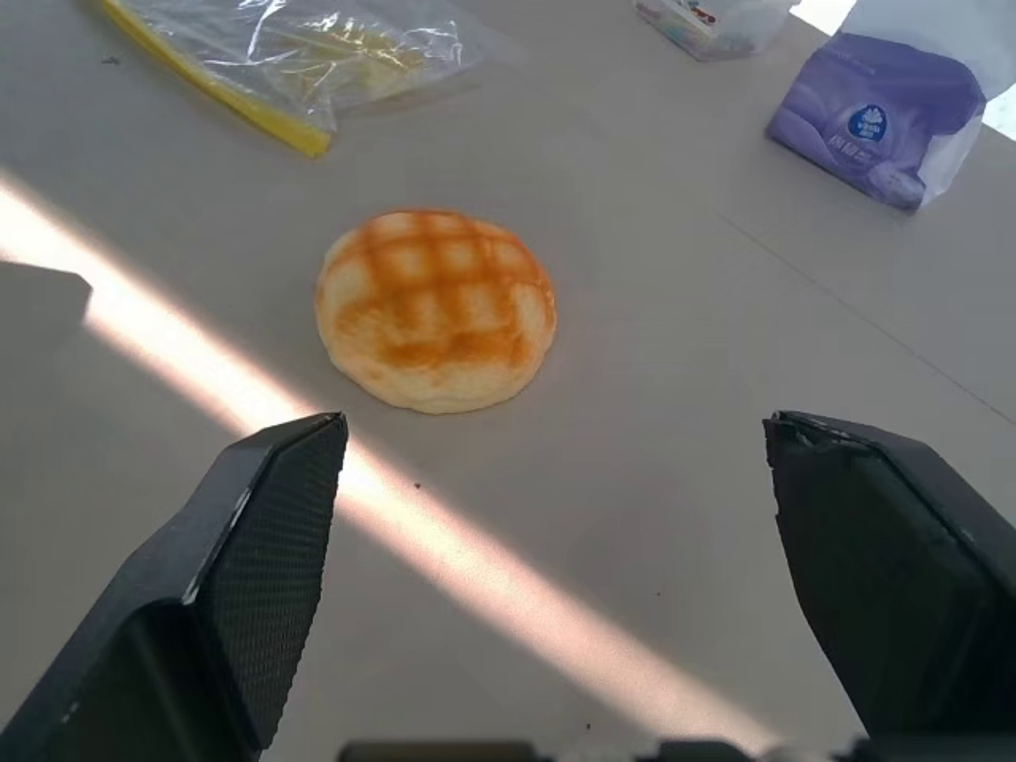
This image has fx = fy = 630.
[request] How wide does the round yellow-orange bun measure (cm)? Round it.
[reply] 9 cm
